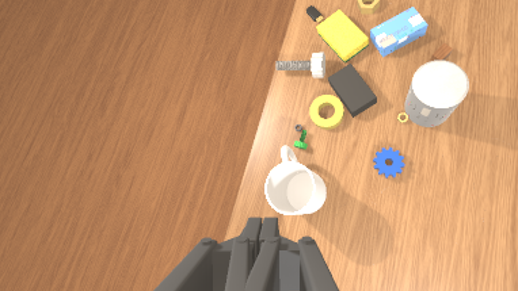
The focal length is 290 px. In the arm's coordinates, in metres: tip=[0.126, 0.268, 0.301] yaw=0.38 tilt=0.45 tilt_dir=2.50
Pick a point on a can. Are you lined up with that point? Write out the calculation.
Can: at (435, 92)
Spot straight below the gripper: (336, 217)
Gap right in the picture ≈ 0.159 m
Gap up in the picture ≈ 0.167 m
Picture right, in the arm's axes = (cos(yaw), sin(yaw)) = (cos(0.38), sin(0.38)) = (0.929, 0.371)
Picture up, in the arm's axes = (-sin(yaw), cos(yaw)) = (-0.371, 0.929)
Move = gap right × picture right + gap up × picture up = 0.159 × (0.929, 0.371) + 0.167 × (-0.371, 0.929) = (0.086, 0.214) m
New position = tip + move = (0.126, 0.268) + (0.086, 0.214) = (0.212, 0.482) m
Distance to move = √(0.086² + 0.214²) = 0.231 m
Lined up (within 0.02 m)? 0.231 ≥ 0.02, so no
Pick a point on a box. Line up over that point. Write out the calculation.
Box: at (351, 90)
Spot straight below the gripper: (336, 217)
Gap right in the picture ≈ 0.042 m
Gap up in the picture ≈ 0.217 m
Picture right, in the arm's axes = (cos(yaw), sin(yaw)) = (cos(0.38), sin(0.38)) = (0.929, 0.371)
Picture up, in the arm's axes = (-sin(yaw), cos(yaw)) = (-0.371, 0.929)
Move = gap right × picture right + gap up × picture up = 0.042 × (0.929, 0.371) + 0.217 × (-0.371, 0.929) = (-0.041, 0.217) m
New position = tip + move = (0.126, 0.268) + (-0.041, 0.217) = (0.085, 0.485) m
Distance to move = √((-0.041)² + 0.217²) = 0.221 m
Lined up before the move (within 0.02 m)? 0.221 ≥ 0.02, so no
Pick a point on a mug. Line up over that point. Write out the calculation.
Mug: at (294, 187)
Spot straight below the gripper: (336, 217)
Gap right in the picture ≈ -0.072 m
Gap up in the picture ≈ 0.052 m
Picture right, in the arm's axes = (cos(yaw), sin(yaw)) = (cos(0.38), sin(0.38)) = (0.929, 0.371)
Picture up, in the arm's axes = (-sin(yaw), cos(yaw)) = (-0.371, 0.929)
Move = gap right × picture right + gap up × picture up = -0.072 × (0.929, 0.371) + 0.052 × (-0.371, 0.929) = (-0.086, 0.022) m
New position = tip + move = (0.126, 0.268) + (-0.086, 0.022) = (0.040, 0.290) m
Distance to move = √((-0.086)² + 0.022²) = 0.089 m
Lined up before the move (within 0.02 m)? 0.089 ≥ 0.02, so no
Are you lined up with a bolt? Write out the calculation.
Bolt: at (301, 141)
Spot straight below the gripper: (336, 217)
Gap right in the picture ≈ -0.055 m
Gap up in the picture ≈ 0.133 m
Picture right, in the arm's axes = (cos(yaw), sin(yaw)) = (cos(0.38), sin(0.38)) = (0.929, 0.371)
Picture up, in the arm's axes = (-sin(yaw), cos(yaw)) = (-0.371, 0.929)
Move = gap right × picture right + gap up × picture up = -0.055 × (0.929, 0.371) + 0.133 × (-0.371, 0.929) = (-0.100, 0.103) m
New position = tip + move = (0.126, 0.268) + (-0.100, 0.103) = (0.026, 0.371) m
Distance to move = √((-0.100)² + 0.103²) = 0.144 m
Lined up (within 0.02 m)? 0.144 ≥ 0.02, so no
